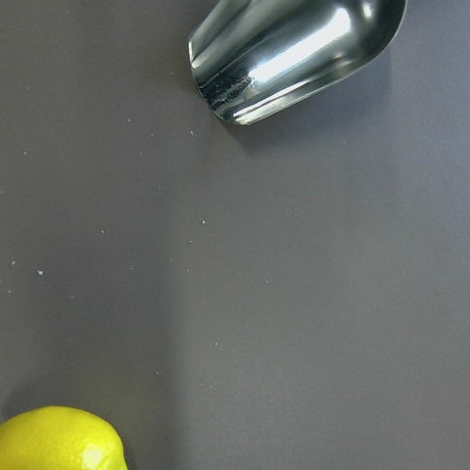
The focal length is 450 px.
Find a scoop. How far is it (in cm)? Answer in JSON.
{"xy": [263, 54], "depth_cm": 29.2}
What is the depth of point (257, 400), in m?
0.32
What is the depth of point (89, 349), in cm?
31.8
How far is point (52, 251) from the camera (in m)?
0.31
